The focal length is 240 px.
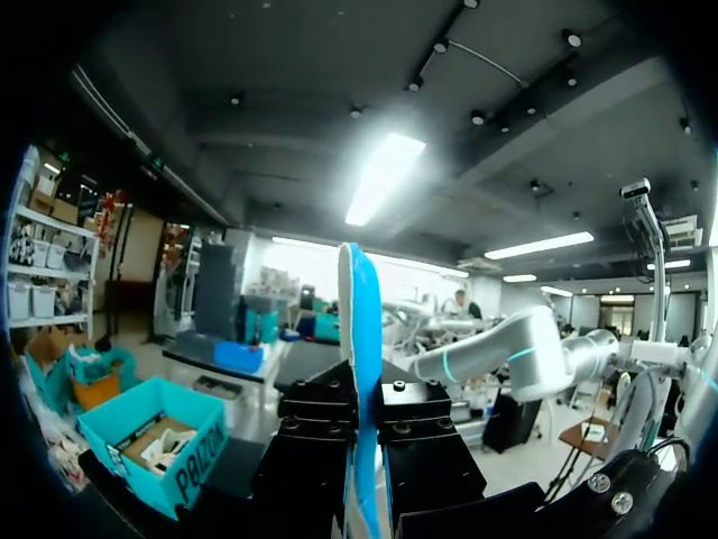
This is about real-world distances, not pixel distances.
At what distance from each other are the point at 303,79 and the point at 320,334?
286.4 cm

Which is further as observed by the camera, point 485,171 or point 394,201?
point 394,201

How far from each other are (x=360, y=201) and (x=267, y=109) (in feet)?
5.277

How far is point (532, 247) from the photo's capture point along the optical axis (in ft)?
9.872

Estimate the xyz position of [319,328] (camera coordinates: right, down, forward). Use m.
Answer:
(-0.631, 0.632, 2.880)

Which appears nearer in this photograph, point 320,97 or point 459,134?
point 320,97

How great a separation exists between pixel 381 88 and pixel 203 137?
7.192 feet

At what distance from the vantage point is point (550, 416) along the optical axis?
1969 mm

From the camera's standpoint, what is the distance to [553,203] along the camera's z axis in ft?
8.575

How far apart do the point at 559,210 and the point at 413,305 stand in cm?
319.0

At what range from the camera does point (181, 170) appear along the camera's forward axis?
241.4 cm

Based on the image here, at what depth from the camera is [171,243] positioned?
2836 mm

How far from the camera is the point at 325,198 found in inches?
155.57

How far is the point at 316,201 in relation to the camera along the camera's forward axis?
13.615 feet

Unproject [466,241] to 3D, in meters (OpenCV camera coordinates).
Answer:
(2.028, -0.756, 4.670)

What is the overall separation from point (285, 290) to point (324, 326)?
2.234 metres

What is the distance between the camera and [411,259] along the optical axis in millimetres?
5131

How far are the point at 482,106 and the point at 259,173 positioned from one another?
132.39 inches

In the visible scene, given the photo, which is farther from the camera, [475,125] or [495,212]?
[495,212]

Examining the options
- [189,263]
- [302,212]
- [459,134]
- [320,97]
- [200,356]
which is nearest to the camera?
[200,356]

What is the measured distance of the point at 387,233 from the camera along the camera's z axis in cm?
432.3

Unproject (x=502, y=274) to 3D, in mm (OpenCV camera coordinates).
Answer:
(3371, -86, 5386)

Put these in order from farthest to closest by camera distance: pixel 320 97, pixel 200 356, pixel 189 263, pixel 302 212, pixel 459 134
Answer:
pixel 302 212 > pixel 189 263 > pixel 459 134 > pixel 320 97 > pixel 200 356
